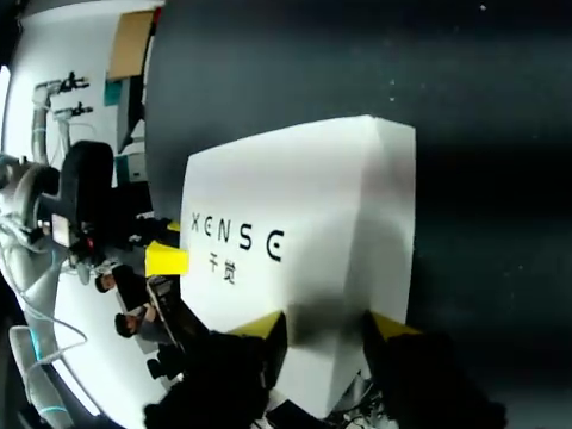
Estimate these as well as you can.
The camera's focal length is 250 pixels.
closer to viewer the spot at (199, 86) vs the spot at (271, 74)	spot at (271, 74)
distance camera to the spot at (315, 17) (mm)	144
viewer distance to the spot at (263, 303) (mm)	122
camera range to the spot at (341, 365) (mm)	93
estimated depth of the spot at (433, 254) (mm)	120
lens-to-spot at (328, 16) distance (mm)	135
